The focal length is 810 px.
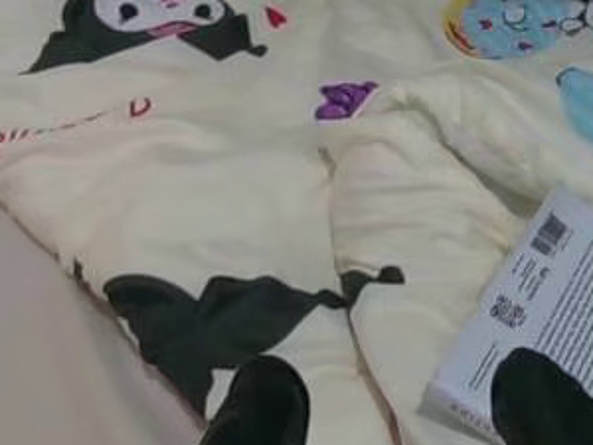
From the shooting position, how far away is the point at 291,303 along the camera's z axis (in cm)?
48.4

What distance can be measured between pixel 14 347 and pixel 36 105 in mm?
216

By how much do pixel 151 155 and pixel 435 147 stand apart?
0.213 metres

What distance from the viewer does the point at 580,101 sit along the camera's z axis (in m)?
0.496

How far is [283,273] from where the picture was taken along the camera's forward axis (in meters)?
0.500

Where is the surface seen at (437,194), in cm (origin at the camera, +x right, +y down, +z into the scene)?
(8.4, -1.6, 48.0)

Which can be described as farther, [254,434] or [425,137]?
[425,137]

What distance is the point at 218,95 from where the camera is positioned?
653 millimetres

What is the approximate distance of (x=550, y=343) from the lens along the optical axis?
38.9 centimetres

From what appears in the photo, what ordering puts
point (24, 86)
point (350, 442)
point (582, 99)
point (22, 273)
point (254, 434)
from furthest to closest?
point (24, 86), point (22, 273), point (582, 99), point (350, 442), point (254, 434)

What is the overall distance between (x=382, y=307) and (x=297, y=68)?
292 mm

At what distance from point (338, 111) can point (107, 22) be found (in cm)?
26.4

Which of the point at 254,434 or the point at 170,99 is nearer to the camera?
the point at 254,434

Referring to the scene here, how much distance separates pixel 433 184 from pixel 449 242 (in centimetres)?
3.9

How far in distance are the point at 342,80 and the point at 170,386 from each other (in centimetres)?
29.1

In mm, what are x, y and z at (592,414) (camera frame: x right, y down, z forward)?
(32, 21, 85)

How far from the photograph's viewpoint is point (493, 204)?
47.7cm

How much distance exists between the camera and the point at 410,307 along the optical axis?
44.3 cm

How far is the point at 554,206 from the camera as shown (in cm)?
44.0

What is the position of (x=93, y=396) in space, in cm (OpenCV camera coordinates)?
(-12.4, 10.7, 50.3)

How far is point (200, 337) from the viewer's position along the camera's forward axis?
1.554 feet

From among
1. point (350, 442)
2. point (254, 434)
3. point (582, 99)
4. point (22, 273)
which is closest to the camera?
point (254, 434)

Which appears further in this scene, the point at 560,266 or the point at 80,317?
the point at 80,317
